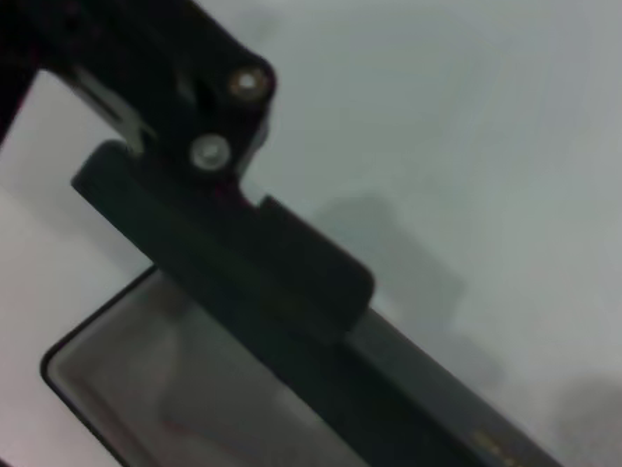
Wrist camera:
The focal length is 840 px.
Please report the distance between the lens and the spot at pixel column 373, row 176. Give it in inches. Number only.
13.5
I want to know how far the spot at pixel column 464, row 85 is from the spot at pixel column 299, row 95. Give it in inches. Number only.
2.8
What's the camera's distance to the spot at pixel column 294, row 161 (inches)? Number only.
13.8
Where along the depth axis is the spot at pixel column 313, row 91, counting from the camera (inches)? Number only.
14.5
The spot at pixel column 299, row 95 further away than the spot at pixel column 450, row 290? Return a boolean.
True
Would the spot at pixel column 464, row 85 be more than 6.5 in from the camera in this shot? Return a boolean.
True
